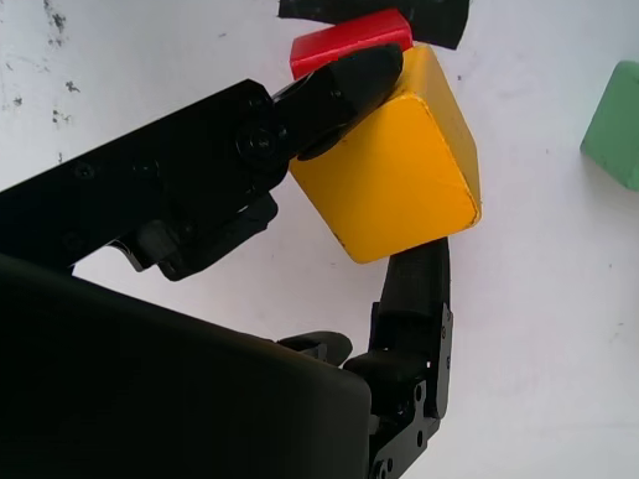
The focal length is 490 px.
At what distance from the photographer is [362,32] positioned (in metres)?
0.202

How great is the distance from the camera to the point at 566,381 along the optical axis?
1.181 ft

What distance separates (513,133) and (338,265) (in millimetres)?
127

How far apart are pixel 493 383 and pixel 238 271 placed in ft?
0.688

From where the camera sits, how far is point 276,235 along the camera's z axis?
29.7 cm

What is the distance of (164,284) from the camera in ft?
1.037

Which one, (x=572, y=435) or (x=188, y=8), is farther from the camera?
(x=572, y=435)

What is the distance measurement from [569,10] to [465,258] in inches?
5.63

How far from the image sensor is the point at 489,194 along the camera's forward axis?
0.919 feet

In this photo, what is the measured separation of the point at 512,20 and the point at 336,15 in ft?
0.273

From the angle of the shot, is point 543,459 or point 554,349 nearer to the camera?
point 554,349

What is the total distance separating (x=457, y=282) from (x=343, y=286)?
0.074 m

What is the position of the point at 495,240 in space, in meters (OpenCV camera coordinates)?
(0.108, 0.001, 0.296)

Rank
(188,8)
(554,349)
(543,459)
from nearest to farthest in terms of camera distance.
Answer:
(188,8) < (554,349) < (543,459)

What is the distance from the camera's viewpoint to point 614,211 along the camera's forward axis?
11.19 inches

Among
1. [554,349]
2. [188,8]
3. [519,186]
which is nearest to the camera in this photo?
[188,8]

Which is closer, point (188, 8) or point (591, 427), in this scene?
point (188, 8)

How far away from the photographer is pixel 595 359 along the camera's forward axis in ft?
1.141

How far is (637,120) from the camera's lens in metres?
0.219

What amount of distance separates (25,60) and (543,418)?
0.424 metres

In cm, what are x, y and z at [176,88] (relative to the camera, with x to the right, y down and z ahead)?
(-7.2, -7.6, 25.0)

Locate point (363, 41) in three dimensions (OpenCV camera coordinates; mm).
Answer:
(17, -77, 191)

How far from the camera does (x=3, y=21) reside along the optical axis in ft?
0.771
